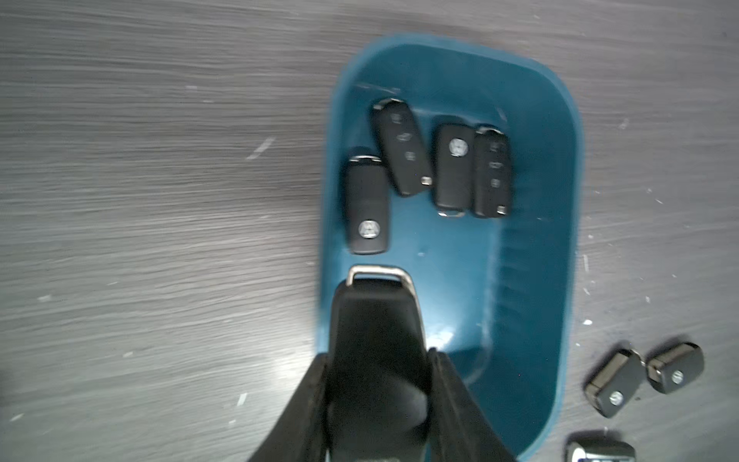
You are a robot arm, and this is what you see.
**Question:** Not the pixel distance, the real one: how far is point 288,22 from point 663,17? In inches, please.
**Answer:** 14.9 in

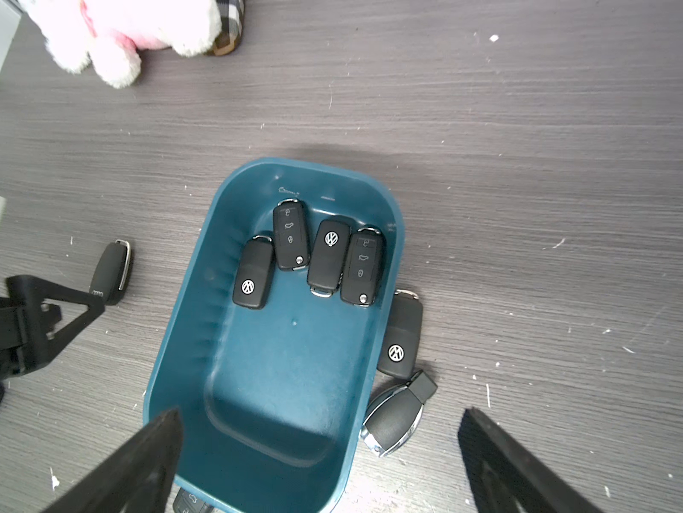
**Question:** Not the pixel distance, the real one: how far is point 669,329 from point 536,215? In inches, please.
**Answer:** 4.8 in

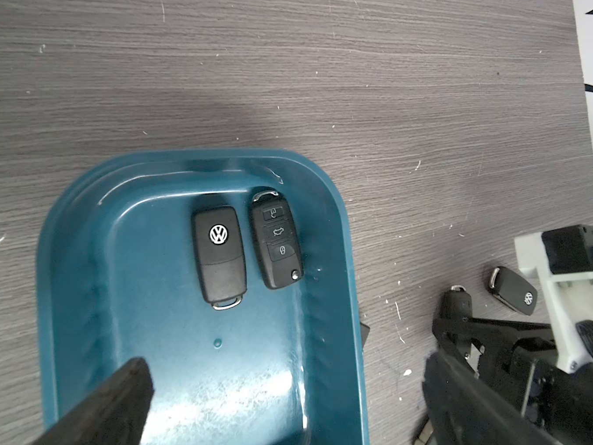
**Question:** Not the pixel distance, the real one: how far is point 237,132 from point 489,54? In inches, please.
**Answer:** 13.2 in

